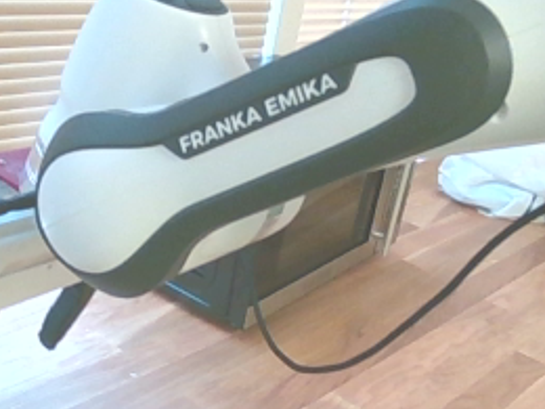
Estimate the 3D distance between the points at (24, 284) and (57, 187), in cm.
18.3
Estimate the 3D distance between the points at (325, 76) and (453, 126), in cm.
5.8
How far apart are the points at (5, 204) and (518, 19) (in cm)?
33.6
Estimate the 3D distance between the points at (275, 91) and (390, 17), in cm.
5.8
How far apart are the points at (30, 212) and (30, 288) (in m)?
0.07
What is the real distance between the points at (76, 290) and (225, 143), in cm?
33.6
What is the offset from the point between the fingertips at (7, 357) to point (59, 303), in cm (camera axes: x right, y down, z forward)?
4.2, -4.5, 0.8
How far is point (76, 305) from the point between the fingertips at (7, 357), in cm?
7.3
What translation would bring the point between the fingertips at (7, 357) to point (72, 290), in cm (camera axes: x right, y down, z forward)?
5.5, -5.6, -0.6
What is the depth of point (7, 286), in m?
0.58
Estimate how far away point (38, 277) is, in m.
0.60
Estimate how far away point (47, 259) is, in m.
0.59
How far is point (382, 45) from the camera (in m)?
0.35
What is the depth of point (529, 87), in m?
0.34
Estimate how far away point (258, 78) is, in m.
0.38
